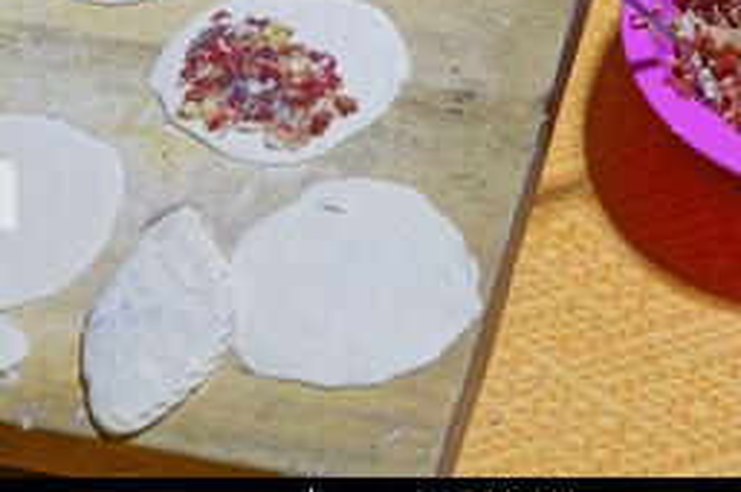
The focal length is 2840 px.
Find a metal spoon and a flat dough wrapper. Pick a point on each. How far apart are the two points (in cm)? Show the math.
Metal spoon: pixel (632, 1), depth ~ 113.1 cm
Flat dough wrapper: pixel (316, 30), depth ~ 114.7 cm
Gap in the image plane ~ 12.7 cm
Depth gap = 114.7 - 113.1 = 1.6 cm
Distance = sqrt(gap in the image plane**2 + depth gap**2) = sqrt(12.7**2 + 1.6**2) = 12.8 cm
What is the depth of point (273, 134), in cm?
111.1
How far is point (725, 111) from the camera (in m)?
1.12
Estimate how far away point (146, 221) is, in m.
1.09
